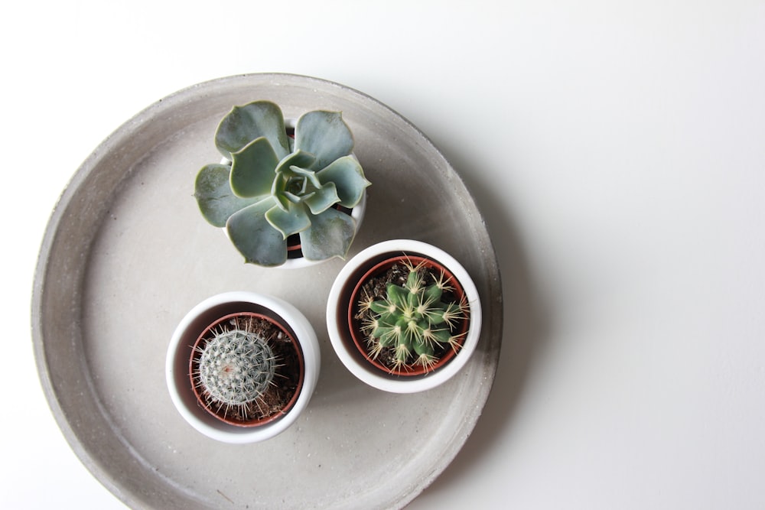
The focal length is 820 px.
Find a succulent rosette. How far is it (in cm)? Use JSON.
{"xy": [283, 183], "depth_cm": 38.0}
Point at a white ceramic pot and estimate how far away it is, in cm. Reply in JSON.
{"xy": [343, 326], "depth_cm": 40.4}
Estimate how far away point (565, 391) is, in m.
0.458
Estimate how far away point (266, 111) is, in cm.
38.3
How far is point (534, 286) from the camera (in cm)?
45.6
